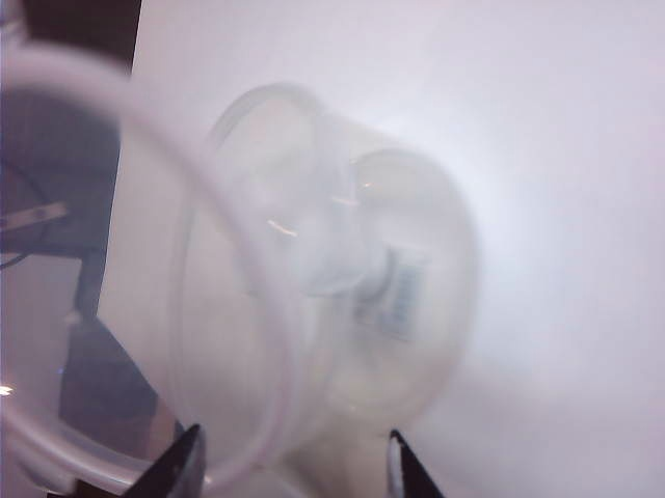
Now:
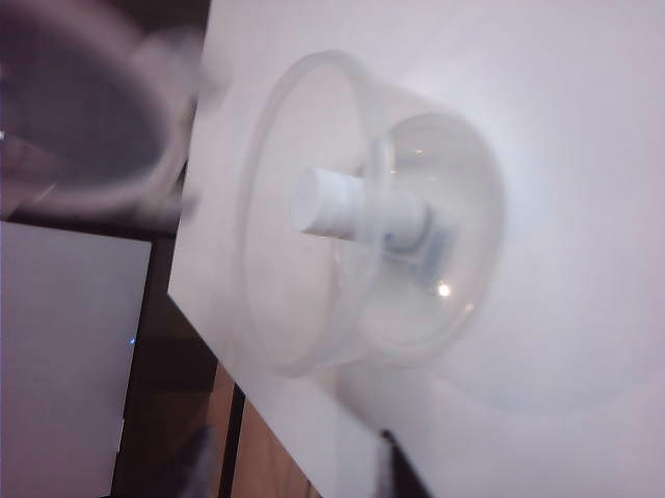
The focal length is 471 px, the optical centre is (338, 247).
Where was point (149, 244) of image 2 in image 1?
[78, 261]
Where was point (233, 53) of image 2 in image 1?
[163, 62]
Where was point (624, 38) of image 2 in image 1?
[540, 53]
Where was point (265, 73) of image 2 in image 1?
[196, 83]
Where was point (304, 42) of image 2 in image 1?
[235, 52]
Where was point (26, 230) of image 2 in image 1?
out of view
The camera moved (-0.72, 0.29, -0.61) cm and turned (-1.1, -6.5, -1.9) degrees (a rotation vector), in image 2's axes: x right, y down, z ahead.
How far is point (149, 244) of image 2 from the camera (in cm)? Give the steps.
Same point in image 1: (78, 261)
Lens distortion: small
Without the rotation = (78, 261) rotated by (1.1, 6.5, 1.9) degrees = (144, 244)
Shift in x = 144 - 149 = -5 px, too small to triangulate
Estimated depth ≈ 140.4 cm
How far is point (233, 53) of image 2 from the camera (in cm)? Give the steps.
Same point in image 1: (163, 62)
Lens distortion: small
Without the rotation = (163, 62) rotated by (1.1, 6.5, 1.9) degrees = (227, 53)
Shift in x = 227 - 233 = -6 px, too small to triangulate
Estimated depth ≈ 69.9 cm
